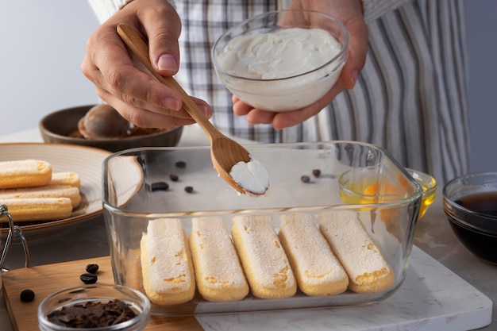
Could you figure out which of the ceramic bowl at pixel (69, 125) and the glass baking dish is farther away? -> the ceramic bowl
am i right that the spot at pixel (152, 206) is further from camera than the ladyfinger biscuit at pixel (167, 263)
Return a boolean. -> true
in the picture how much farther away the spot at pixel (120, 129) is than the small glass bowl at pixel (290, 84) -> 197 mm
Depth to the wooden spoon at pixel (217, 140), please. -> 767 mm
